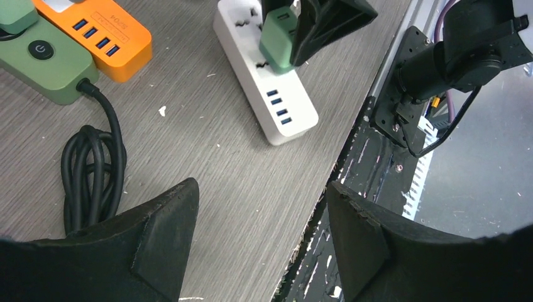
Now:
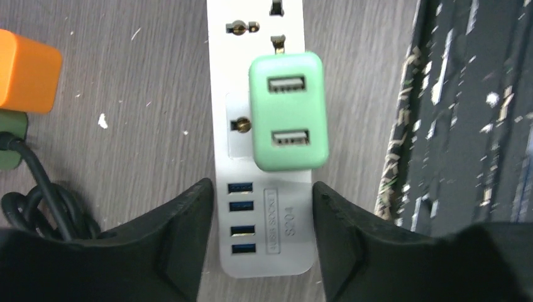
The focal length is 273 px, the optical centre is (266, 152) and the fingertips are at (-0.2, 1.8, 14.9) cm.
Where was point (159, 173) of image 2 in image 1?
[189, 162]
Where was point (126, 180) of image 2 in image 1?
[161, 156]
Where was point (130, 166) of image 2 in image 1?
[170, 148]
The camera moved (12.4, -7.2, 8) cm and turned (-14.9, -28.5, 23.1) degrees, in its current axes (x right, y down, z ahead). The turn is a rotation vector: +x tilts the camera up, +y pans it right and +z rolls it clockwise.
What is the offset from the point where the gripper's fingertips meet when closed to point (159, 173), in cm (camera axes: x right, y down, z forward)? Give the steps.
Same point in image 1: (189, 162)
Lens distortion: small
Corrected for the turn = (189, 162) rotated by (14.9, 28.5, -23.1) degrees = (320, 93)
Shift in x = 320 − 159 = 161 px
Pixels from centre = 320 − 266 = 54 px
Depth = (focal length × move right − pixels from centre × move ahead) / shift = (273 × 12.4 − 54 × 8) / 161 = (3385.2 − 432) / 161 = 2953.2 / 161 = 18.3 cm
Right of the camera = (x − centre x) × depth / focal length = (159 − 266) × 18.3 / 273 = -7.2 cm
Down from the camera = (y − centre y) × depth / focal length = (173 − 152) × 18.3 / 273 = 1.4 cm
Offset = (right, down, depth) − fingertips = (-7.2, 1.4, 18.3) − (-0.2, 1.8, 14.9) = (-7.0, -0.4, 3.4) cm
If I closed now, would that point be between the fingertips? no
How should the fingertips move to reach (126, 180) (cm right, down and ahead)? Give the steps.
Same point in image 1: (161, 156)
Lens distortion: small
Corrected for the turn = (161, 156) rotated by (14.9, 28.5, -23.1) degrees = (294, 99)
Shift in x = 294 − 126 = 168 px
Pixels from centre = 294 − 266 = 28 px
Depth = (focal length × move right − pixels from centre × move ahead) / shift = (273 × 12.4 − 28 × 8) / 168 = (3385.2 − 224) / 168 = 3161.2 / 168 = 18.8 cm
Right of the camera = (x − centre x) × depth / focal length = (126 − 266) × 18.8 / 273 = -9.6 cm
Down from the camera = (y − centre y) × depth / focal length = (180 − 152) × 18.8 / 273 = 1.9 cm
Offset = (right, down, depth) − fingertips = (-9.6, 1.9, 18.8) − (-0.2, 1.8, 14.9) = (-9.4, 0.1, 3.9) cm
If I closed now, would that point be between the fingertips? no
